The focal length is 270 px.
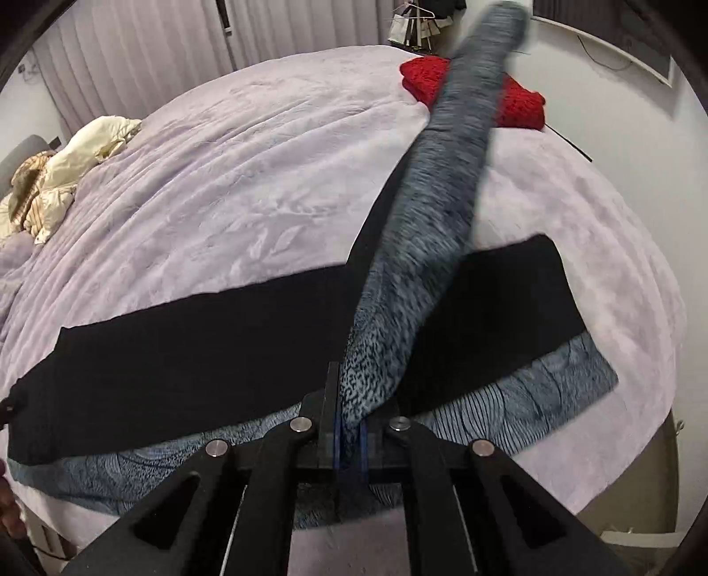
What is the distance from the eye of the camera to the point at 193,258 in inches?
9.69

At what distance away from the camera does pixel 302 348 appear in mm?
162

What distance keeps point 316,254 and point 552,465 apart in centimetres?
24.2

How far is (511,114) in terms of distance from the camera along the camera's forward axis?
0.954 ft

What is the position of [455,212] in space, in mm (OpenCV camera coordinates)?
(49, -39, 111)

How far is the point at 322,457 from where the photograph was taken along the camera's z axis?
0.207 feet

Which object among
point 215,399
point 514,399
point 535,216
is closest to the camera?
point 514,399

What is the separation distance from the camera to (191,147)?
1.276 feet

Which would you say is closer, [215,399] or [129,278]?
[215,399]

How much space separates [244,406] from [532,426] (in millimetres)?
178

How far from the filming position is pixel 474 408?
0.434 feet

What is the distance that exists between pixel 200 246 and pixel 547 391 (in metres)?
0.328

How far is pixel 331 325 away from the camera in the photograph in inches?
6.60

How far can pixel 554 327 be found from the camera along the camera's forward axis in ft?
0.480

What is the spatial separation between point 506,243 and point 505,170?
132 mm

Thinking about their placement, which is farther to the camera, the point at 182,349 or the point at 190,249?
the point at 190,249

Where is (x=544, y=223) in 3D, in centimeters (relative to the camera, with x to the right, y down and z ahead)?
(19.5, -7.6, 20.9)

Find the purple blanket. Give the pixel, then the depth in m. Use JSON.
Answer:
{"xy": [266, 177], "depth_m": 0.299}

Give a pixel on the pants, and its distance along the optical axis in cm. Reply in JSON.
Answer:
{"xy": [199, 346], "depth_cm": 17.9}
